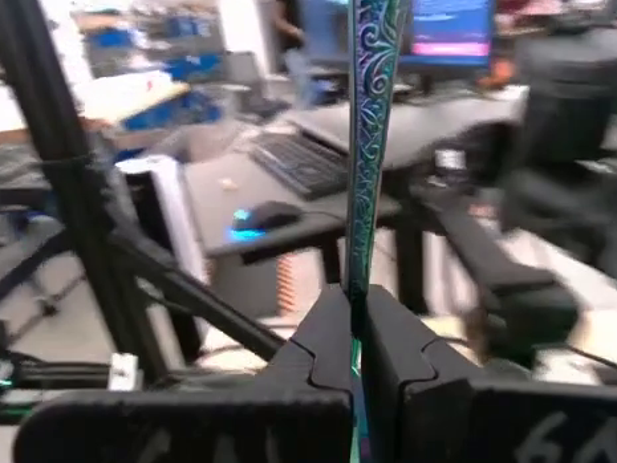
<question>If I'm looking through this camera, how far away is the spot at column 43, row 299? In centimetres, please.</question>
<answer>About 226.9 cm.</answer>
<question>How far is the spot at column 82, row 150 from where the picture was taken? In centimetres, please.</question>
<answer>About 32.6 cm.</answer>
<question>What's the depth to the spot at column 376, row 138? In centimetres, please.</question>
<answer>About 8.0 cm.</answer>
<question>Depth ordering question: the spot at column 528, row 287 in front of the spot at column 408, row 439 relative to the camera? Return a boolean.</question>
<answer>False</answer>
